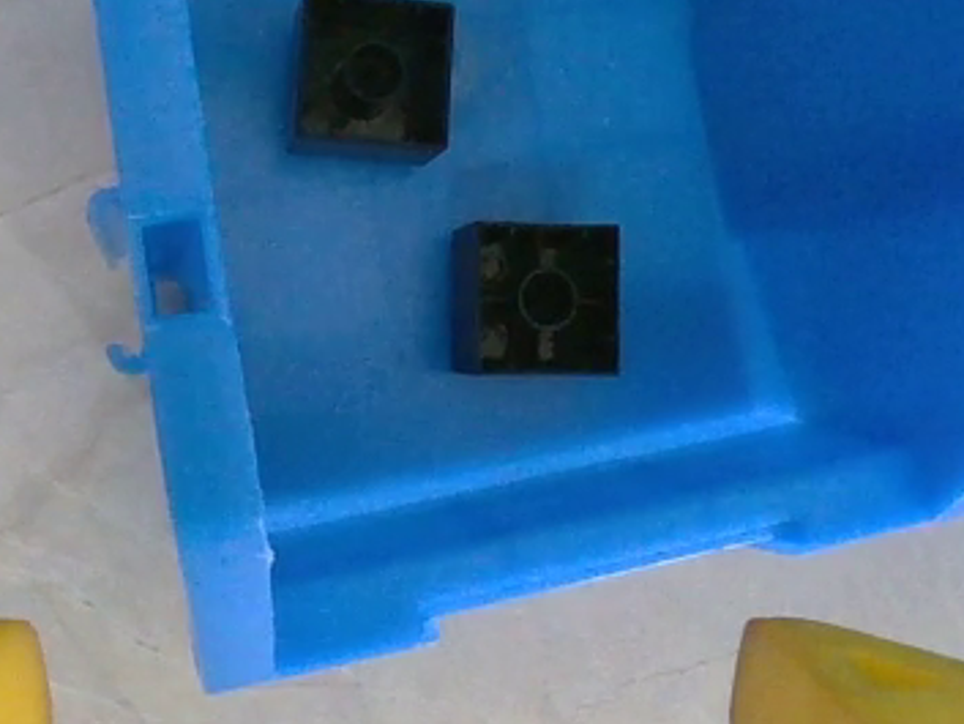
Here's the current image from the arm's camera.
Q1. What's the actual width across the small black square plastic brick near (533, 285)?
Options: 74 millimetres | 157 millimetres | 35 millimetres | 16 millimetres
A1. 35 millimetres

